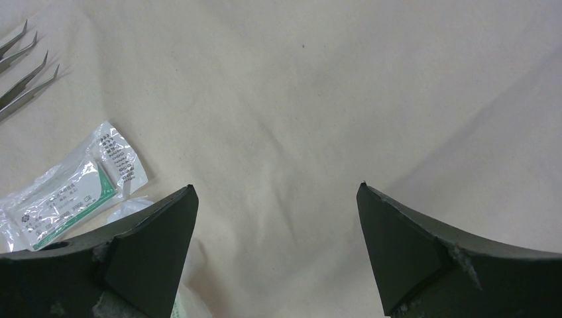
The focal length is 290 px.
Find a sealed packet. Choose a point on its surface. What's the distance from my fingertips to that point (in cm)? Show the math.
Where the fingertips would meet: pixel (276, 192), depth ≈ 15.0 cm
Sealed packet: pixel (73, 191), depth ≈ 22.7 cm
Ahead = object depth − fingertip depth = 22.7 − 15.0 = 7.7 cm
Right of the fingertips ≈ -16.3 cm
Down from the fingertips ≈ 0.9 cm
Distance = √(ahead² + right² + down²) = √(7.7² + (-16.3)² + 0.9²) = 18.0 cm
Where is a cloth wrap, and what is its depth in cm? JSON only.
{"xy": [298, 100], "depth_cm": 23.7}
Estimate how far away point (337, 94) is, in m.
0.24
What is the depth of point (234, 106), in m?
0.23
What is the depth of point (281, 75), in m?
0.24
